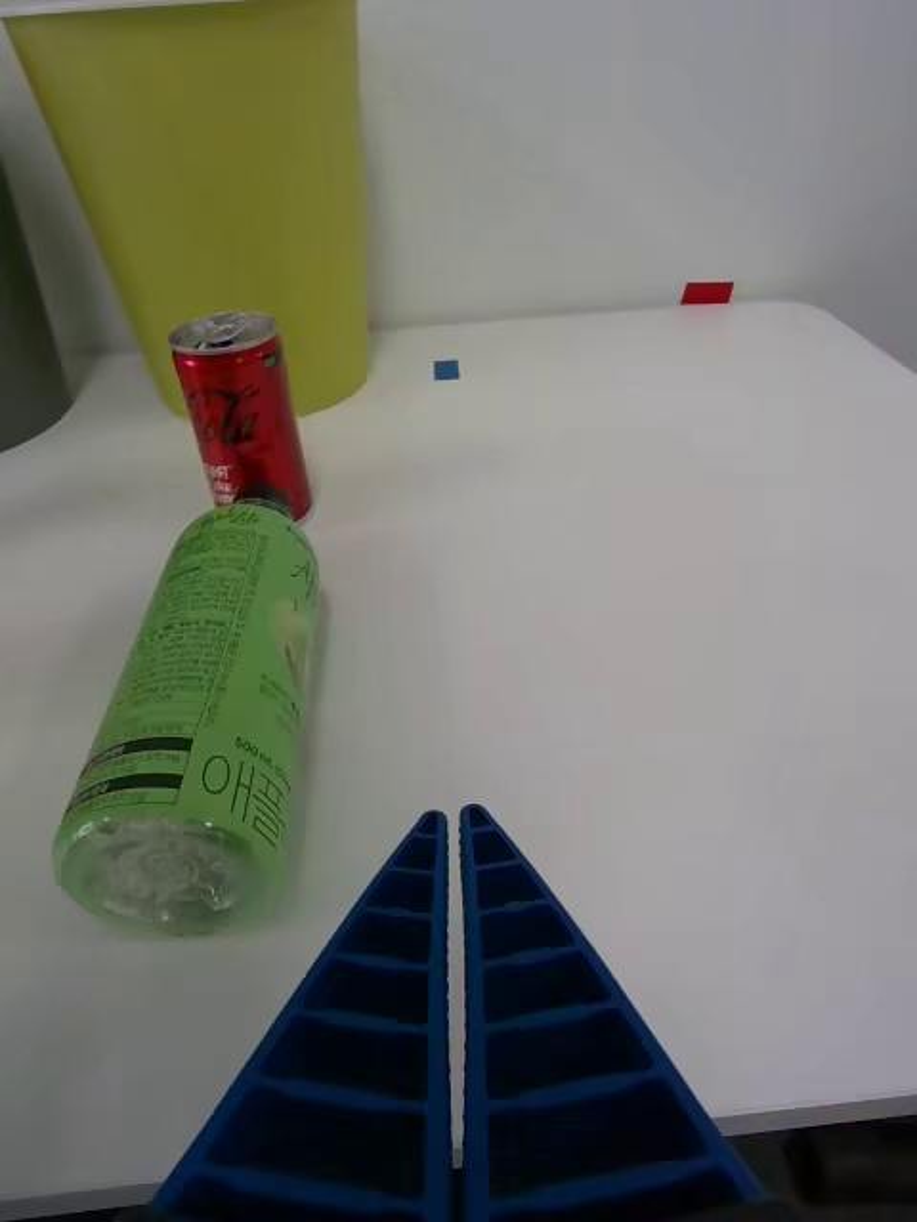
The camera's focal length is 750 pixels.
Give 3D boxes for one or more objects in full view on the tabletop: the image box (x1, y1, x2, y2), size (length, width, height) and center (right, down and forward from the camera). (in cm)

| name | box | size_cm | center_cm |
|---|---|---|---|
| green plastic bottle | [53, 502, 317, 936] | [15.3, 5.9, 6.4] | [-8.1, 3.0, 27.0] |

